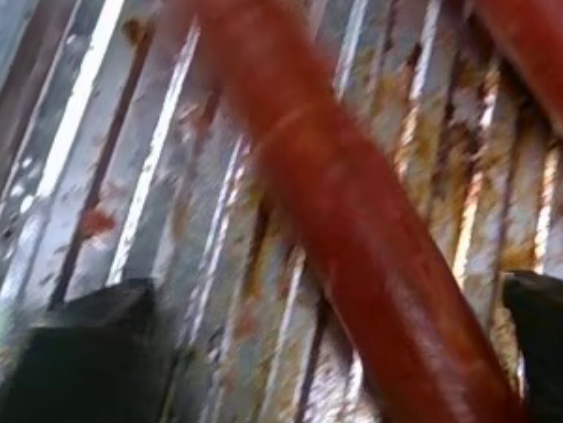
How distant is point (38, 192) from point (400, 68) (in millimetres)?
64

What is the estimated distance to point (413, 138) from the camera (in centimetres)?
12.5

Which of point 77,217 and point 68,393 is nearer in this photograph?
point 68,393

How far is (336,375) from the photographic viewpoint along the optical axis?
0.109 meters

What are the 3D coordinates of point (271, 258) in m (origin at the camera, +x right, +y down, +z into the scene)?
(-0.002, 0.007, 0.114)

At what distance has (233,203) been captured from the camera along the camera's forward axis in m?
0.116

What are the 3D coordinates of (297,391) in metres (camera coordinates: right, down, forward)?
(0.002, 0.026, 0.107)

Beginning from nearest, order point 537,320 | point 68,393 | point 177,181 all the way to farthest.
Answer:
1. point 68,393
2. point 537,320
3. point 177,181

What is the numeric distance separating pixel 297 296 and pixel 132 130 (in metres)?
0.036

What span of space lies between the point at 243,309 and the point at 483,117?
0.054 metres

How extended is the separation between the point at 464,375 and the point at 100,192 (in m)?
0.059

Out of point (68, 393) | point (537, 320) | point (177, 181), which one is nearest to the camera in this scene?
point (68, 393)

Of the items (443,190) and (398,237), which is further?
(443,190)

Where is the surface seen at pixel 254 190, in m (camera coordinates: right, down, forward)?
(-0.004, -0.003, 0.117)

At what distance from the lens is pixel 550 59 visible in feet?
0.389

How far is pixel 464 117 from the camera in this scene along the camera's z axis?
0.127 meters

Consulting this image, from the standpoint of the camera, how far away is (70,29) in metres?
0.118

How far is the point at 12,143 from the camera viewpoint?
0.110m

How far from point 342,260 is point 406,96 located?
0.128 ft

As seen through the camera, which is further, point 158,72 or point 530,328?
point 158,72

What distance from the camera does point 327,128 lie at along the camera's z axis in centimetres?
10.6

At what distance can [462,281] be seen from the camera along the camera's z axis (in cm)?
11.7
